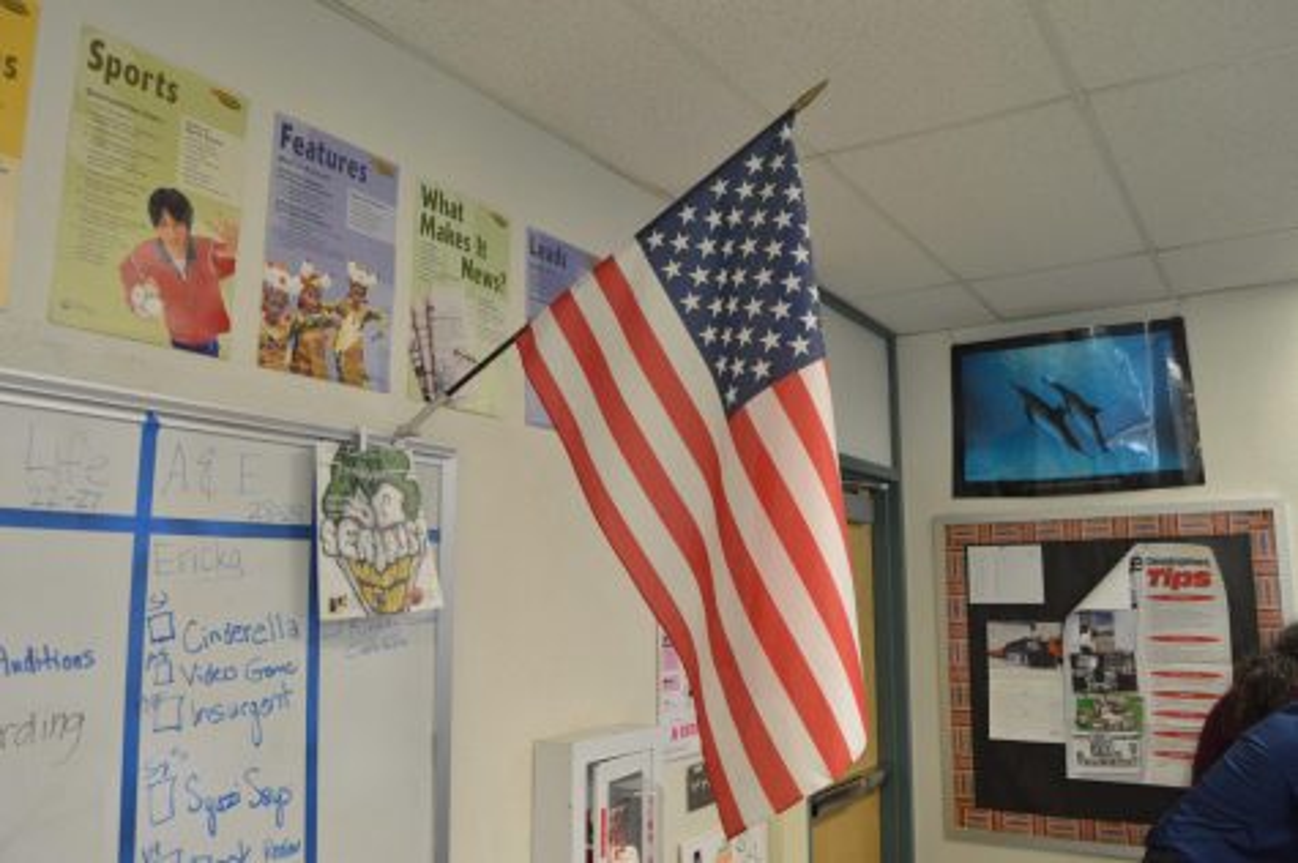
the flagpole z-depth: 1.97 m
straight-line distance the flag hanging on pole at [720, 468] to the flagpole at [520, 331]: 0.34 m
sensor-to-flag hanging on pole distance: 1.89 m
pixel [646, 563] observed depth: 1.88 m
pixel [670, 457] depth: 1.90 m
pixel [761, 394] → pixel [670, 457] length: 0.15 m
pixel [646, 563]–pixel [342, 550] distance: 0.42 m
